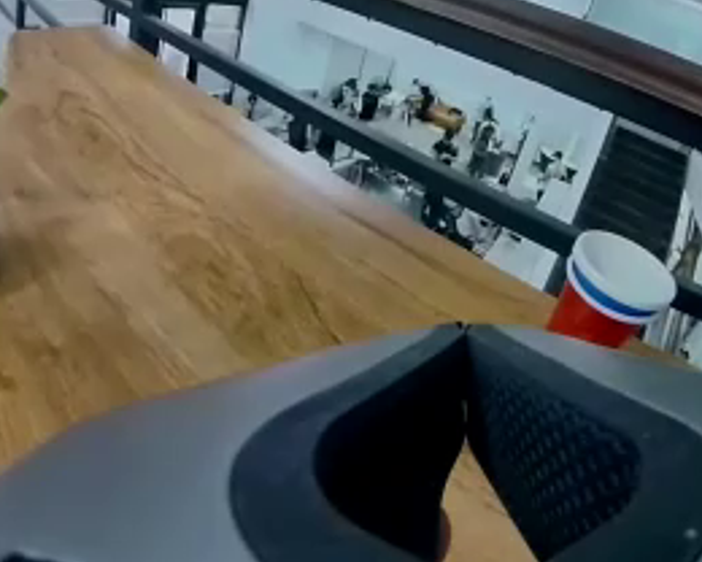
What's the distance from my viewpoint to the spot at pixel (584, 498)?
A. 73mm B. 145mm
A
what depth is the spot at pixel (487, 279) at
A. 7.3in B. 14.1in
B
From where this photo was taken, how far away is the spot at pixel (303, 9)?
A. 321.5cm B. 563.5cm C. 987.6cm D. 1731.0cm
B
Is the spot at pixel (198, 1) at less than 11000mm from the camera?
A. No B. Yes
B
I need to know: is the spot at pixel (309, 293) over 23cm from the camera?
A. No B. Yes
B
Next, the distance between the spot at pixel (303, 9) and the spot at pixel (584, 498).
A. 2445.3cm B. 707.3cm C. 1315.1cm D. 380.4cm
B
